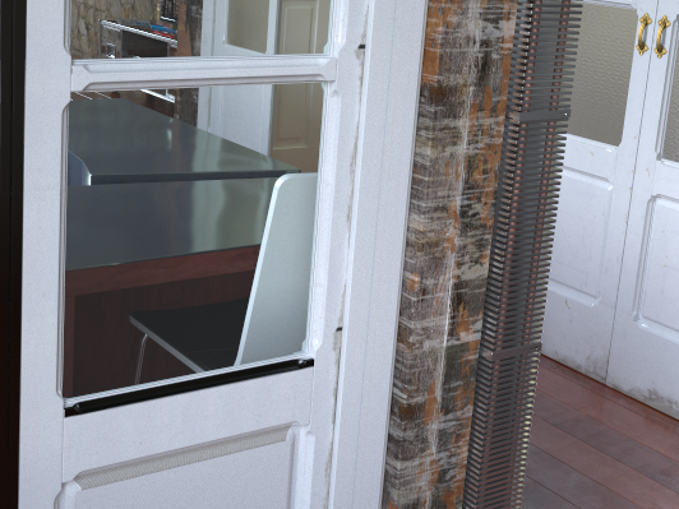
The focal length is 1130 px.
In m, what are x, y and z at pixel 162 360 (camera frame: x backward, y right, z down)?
(-1.56, -0.24, 0.15)

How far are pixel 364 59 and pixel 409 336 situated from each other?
0.45 metres

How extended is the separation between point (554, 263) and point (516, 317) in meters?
1.88

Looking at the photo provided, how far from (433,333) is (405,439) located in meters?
0.18

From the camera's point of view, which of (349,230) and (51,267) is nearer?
(51,267)

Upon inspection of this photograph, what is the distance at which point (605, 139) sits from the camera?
348 cm

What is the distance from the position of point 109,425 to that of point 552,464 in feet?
5.87

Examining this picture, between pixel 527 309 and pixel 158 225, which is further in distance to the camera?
pixel 527 309

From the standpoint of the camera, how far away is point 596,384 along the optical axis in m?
3.59

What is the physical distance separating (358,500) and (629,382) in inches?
74.1

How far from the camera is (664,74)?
326 centimetres

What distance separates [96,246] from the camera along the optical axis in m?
1.45

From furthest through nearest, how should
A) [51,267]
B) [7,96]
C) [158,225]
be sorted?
[158,225], [51,267], [7,96]

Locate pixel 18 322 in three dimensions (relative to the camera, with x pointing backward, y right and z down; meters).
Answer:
(-1.39, -0.40, 0.08)

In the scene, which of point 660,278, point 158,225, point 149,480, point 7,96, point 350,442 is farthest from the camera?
point 660,278

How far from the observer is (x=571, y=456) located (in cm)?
312

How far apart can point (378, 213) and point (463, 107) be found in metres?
0.21

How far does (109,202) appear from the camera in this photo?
144cm

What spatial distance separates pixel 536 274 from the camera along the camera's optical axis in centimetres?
189

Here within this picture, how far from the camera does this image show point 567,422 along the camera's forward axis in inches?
130

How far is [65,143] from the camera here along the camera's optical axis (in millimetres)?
1372

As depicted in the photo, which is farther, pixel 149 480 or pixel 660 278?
pixel 660 278

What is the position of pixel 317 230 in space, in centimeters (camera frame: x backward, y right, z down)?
(-166, -3, -4)
